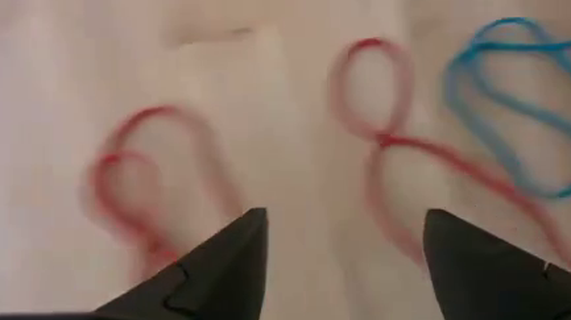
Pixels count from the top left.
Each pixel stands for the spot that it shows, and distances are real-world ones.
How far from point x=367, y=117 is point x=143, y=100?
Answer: 8.6 cm.
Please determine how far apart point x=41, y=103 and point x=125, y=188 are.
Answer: 4.6 cm.
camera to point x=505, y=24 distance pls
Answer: 15.7 cm.
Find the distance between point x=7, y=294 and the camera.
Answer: 17.0 cm.
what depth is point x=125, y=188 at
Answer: 16.7 cm.
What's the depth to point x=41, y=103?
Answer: 16.8 cm.
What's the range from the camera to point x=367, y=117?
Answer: 16.1 cm.
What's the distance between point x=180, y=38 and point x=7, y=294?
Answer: 11.9 cm.
